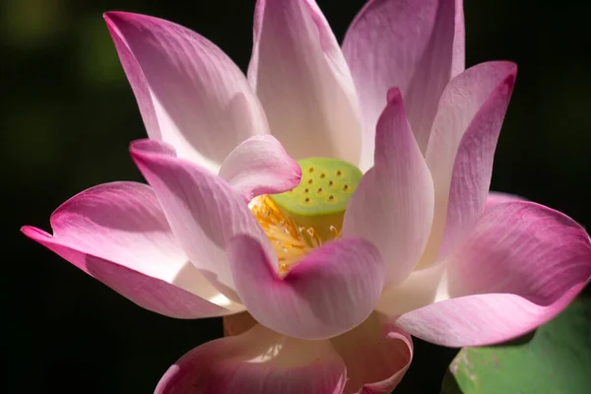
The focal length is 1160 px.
Question: How long would a straight line from the green seed pod at <320, 195> to the outer petal at <131, 249> be? (Unit: m)
Answer: Around 0.070 m, point to point.

Question: What distance is the green seed pod from the camera at? (Unit: m)
Answer: 0.411 m.

Question: Find the distance between the surface at <365, 66> and the surface at <112, 202>. (Unit: m)
Answer: roughly 0.114 m

